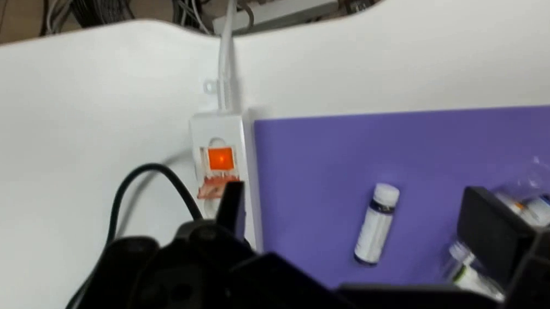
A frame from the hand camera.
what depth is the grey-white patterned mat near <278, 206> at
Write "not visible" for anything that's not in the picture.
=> not visible
Give a pixel on a small white bottle, and its distance along the optical axis in cm. Write "not visible" for anything that's not in the picture.
=> <376, 224>, 37.7 cm
Tell me how far it is between the surface at <320, 231> and the surface at <539, 217>.
=> Somewhere around 19.8 cm.
